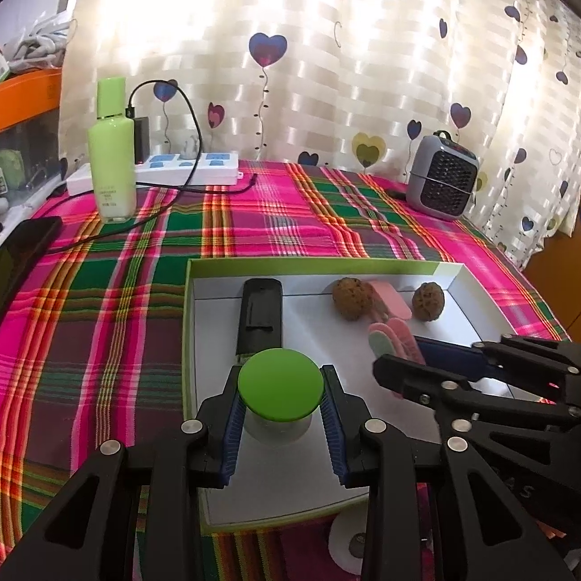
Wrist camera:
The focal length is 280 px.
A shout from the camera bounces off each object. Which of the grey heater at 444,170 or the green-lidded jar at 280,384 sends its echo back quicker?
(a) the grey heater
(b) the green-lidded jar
(b)

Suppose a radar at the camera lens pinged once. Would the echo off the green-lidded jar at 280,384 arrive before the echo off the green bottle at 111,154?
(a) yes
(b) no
(a)

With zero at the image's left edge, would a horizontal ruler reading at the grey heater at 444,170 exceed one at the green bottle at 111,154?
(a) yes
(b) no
(a)

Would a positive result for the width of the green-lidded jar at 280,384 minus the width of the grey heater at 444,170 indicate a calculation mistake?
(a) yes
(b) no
(a)

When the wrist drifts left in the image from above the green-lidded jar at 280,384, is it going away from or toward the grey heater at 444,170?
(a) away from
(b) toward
(a)

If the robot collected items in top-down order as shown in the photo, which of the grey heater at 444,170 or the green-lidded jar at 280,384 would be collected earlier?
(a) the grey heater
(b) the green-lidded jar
(a)

